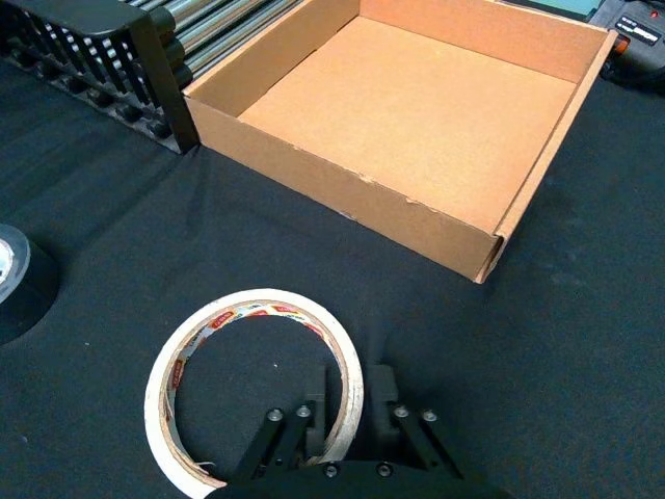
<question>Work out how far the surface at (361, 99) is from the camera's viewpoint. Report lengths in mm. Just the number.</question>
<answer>290</answer>
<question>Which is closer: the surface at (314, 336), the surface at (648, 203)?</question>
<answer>surface at (314, 336)</answer>
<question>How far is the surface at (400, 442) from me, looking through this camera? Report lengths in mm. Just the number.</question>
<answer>150</answer>
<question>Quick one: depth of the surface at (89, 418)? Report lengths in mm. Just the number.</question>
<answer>177</answer>
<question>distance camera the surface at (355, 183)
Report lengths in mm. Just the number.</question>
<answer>207</answer>
